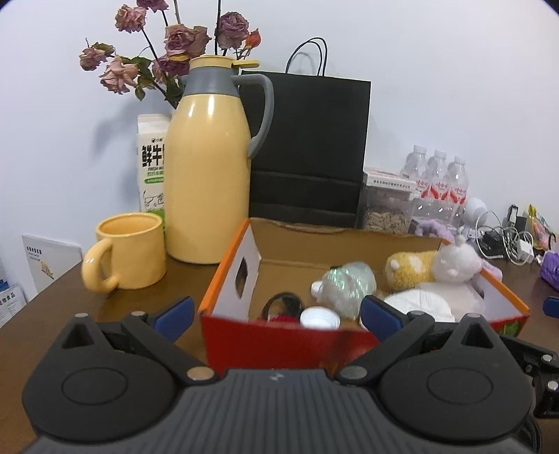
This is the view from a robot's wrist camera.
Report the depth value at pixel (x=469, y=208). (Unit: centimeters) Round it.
~55 cm
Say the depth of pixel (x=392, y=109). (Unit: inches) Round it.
~21 in
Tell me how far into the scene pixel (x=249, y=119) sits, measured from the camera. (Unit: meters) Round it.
~0.47 m
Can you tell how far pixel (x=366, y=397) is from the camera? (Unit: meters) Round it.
~0.05 m
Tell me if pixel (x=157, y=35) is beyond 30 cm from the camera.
Yes
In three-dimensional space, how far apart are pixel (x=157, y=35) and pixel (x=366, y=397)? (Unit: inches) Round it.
~31 in
